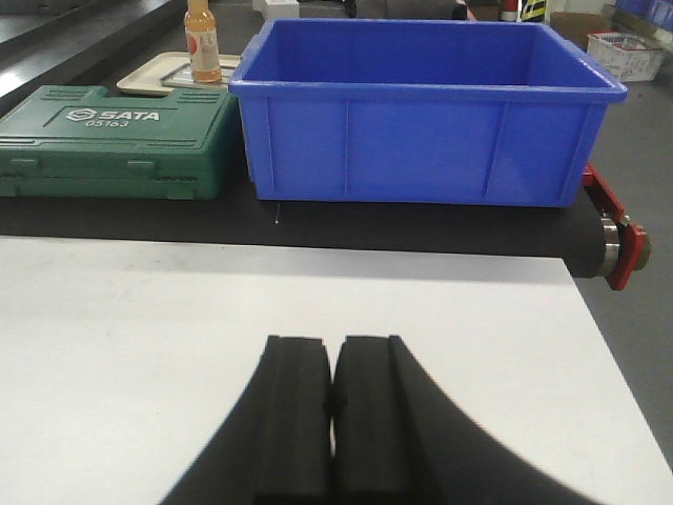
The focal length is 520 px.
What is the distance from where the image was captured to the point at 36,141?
2.348ft

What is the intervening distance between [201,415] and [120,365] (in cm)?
11.2

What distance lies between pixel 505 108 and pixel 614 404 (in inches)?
13.56

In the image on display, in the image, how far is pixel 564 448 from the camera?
1.515ft

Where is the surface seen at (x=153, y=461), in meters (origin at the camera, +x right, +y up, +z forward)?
(-0.156, -0.195, 0.450)

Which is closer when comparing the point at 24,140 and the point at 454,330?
the point at 454,330

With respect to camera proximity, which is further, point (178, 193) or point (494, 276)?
point (178, 193)

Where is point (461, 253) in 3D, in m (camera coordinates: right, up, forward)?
(0.169, -0.024, 0.696)

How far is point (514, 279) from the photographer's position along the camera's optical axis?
653mm

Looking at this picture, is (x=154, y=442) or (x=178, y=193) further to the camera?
(x=178, y=193)

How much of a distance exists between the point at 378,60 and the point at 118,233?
0.52m

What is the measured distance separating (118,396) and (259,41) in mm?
526

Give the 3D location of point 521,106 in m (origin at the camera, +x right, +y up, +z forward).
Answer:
(0.223, 0.154, 0.627)

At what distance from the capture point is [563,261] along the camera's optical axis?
2.244 feet

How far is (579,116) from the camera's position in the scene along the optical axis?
632 millimetres

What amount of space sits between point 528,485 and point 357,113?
1.975 feet

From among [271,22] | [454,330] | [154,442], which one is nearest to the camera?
[154,442]

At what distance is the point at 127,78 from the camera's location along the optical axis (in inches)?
43.50

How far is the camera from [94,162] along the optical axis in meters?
0.70

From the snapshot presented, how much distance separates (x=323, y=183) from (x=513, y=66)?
449mm

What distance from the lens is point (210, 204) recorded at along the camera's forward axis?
0.73 metres

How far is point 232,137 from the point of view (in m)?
0.81

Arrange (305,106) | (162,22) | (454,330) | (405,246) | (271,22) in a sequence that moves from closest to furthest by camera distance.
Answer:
(454,330)
(305,106)
(405,246)
(271,22)
(162,22)
